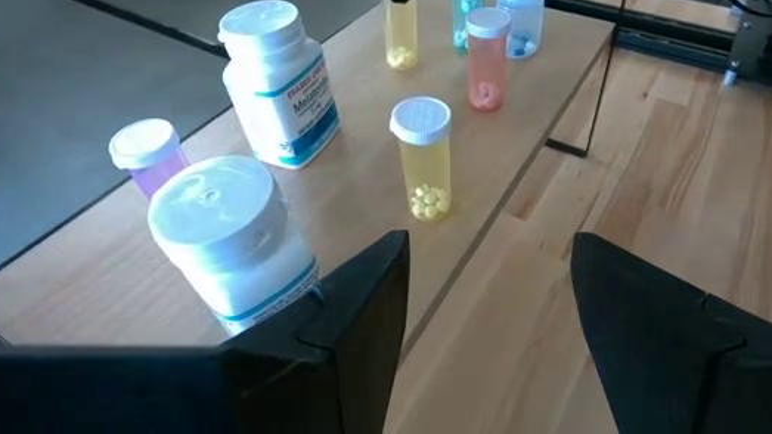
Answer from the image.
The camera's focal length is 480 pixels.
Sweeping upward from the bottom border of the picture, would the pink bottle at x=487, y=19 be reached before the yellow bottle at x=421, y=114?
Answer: No
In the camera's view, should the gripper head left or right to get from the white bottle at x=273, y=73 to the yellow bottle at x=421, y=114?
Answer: Right
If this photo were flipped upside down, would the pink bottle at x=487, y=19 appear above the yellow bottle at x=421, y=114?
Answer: No
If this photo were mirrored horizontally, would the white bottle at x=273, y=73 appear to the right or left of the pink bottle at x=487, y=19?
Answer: Right
